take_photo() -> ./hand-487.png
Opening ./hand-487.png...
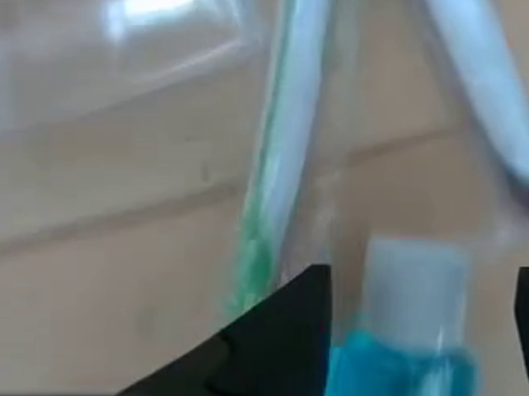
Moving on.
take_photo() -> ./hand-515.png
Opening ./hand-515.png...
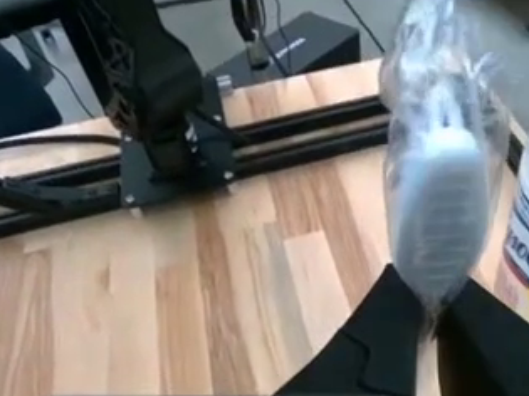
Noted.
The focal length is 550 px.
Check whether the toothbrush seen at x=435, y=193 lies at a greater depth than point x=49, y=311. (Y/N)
N
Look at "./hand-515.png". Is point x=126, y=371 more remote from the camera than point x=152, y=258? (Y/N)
N
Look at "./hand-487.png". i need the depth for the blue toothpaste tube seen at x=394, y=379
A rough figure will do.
11 centimetres from the camera.
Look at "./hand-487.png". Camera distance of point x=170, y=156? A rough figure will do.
12 centimetres or so.
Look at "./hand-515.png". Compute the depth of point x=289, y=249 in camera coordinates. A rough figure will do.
56 centimetres, roughly.
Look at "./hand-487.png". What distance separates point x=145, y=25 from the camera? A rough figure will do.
The depth is 12 centimetres.
